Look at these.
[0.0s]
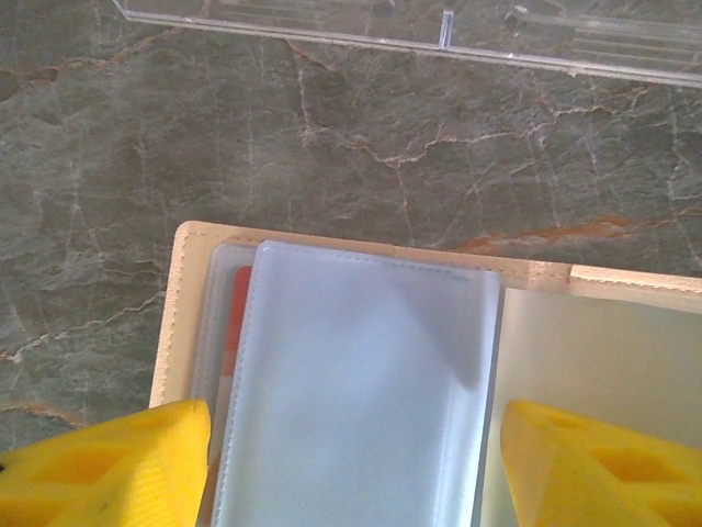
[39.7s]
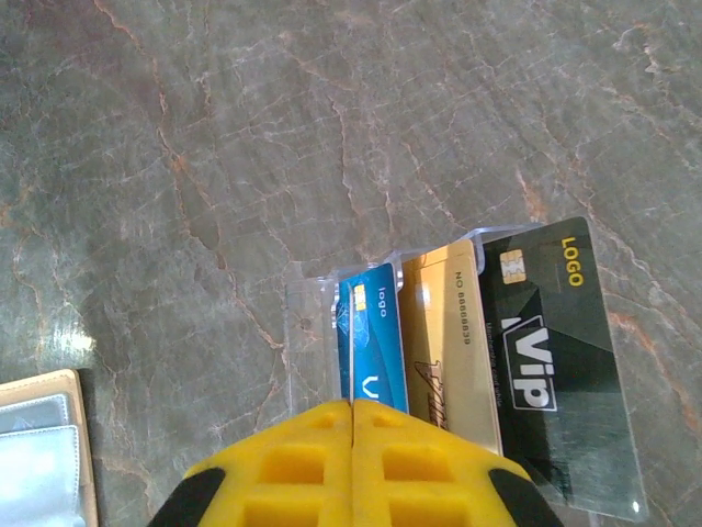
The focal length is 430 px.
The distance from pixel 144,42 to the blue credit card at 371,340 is 23.9 cm.
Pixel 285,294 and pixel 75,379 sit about 11.5 cm from each other.
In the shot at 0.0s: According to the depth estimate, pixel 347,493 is 10.4 cm from the camera.
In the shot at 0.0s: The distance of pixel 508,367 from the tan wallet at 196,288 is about 8.5 cm.
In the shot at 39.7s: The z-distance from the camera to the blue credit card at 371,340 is 17.5 cm.
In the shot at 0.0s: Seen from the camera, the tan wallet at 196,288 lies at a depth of 11.9 cm.
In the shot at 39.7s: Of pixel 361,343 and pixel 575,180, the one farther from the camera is pixel 575,180.
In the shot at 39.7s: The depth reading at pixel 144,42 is 26.9 cm.
